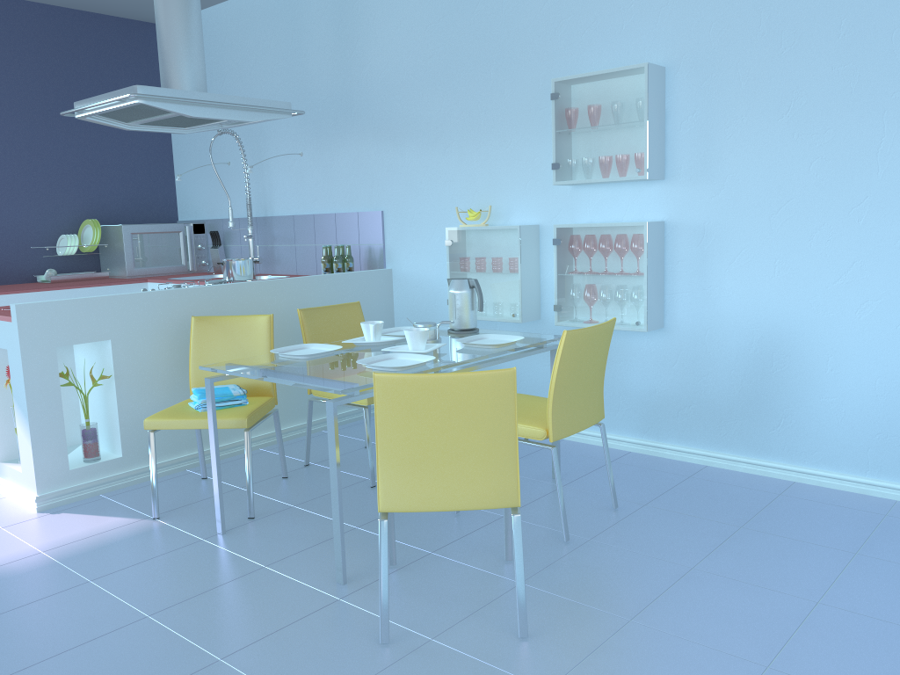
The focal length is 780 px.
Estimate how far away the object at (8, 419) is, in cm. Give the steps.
Edges: (6, 375), (6, 462)
Real span ≈ 35.9 cm
Span in pixels = 462 - 375 = 87 px
Distance from the camera = focal length · real span / span in pixels = 780 · 35.9 / 87 = 321.9 cm
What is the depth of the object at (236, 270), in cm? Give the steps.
Edges: (219, 264), (258, 263)
Real span ≈ 19.6 cm
Span in pixels = √((258 - 219)² + (264 - 263)²) = 39 px
Distance from the camera = focal length · real span / span in pixels = 780 · 19.6 / 39 = 392.0 cm
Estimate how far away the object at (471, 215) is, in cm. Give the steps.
Edges: (457, 216), (490, 215)
Real span ≈ 16.2 cm
Span in pixels = √((490 - 457)² + (216 - 215)²) = 33 px
Distance from the camera = focal length · real span / span in pixels = 780 · 16.2 / 33 = 382.9 cm
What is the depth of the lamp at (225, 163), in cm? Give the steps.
Edges: (175, 178), (229, 161)
Real span ≈ 37.2 cm
Span in pixels = √((229 - 175)² + (178 - 161)²) = 57 px
Distance from the camera = focal length · real span / span in pixels = 780 · 37.2 / 57 = 509.1 cm
